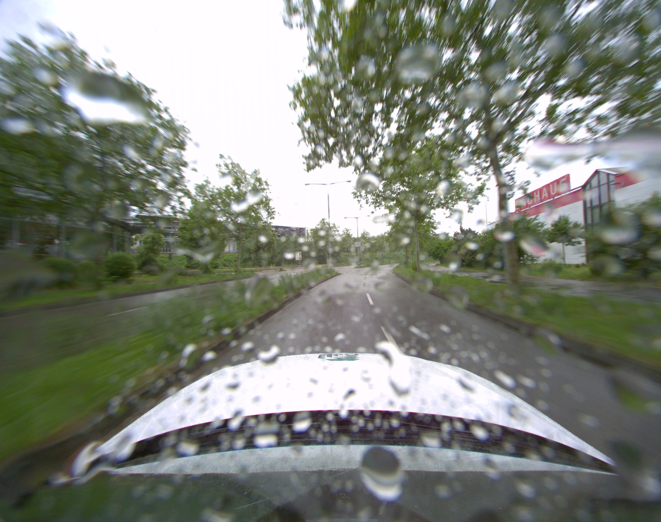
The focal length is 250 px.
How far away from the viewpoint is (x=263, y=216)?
26.7 meters

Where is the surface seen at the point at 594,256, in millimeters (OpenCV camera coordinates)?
(13469, -186, 12863)

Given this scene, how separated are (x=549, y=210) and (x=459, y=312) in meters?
39.9

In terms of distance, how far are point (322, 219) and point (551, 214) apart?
3980cm

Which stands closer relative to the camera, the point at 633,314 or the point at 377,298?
the point at 633,314

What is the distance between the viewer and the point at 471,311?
24.8ft

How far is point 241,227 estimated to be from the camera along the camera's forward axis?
2662 centimetres

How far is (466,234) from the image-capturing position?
66747mm

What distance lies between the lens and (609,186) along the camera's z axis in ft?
84.6

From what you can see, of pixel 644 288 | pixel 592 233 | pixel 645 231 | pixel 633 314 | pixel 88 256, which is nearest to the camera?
pixel 633 314

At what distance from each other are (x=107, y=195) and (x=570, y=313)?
57.0ft

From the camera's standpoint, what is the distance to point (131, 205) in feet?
45.4

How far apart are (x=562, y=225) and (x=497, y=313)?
25871mm

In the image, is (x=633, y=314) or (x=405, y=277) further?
(x=405, y=277)

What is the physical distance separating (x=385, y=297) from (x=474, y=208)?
52.9 feet

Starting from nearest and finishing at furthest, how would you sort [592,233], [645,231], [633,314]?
[633,314], [645,231], [592,233]

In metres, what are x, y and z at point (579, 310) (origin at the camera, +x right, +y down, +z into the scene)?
(6.05, 1.24, 6.13)

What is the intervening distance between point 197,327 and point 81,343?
148 centimetres

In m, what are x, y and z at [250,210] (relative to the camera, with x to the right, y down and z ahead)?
(-8.84, -5.11, 25.94)

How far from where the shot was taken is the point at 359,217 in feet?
161

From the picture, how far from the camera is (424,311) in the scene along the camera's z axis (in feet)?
24.7

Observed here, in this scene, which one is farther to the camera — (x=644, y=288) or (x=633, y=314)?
(x=644, y=288)

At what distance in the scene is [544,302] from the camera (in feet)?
20.8
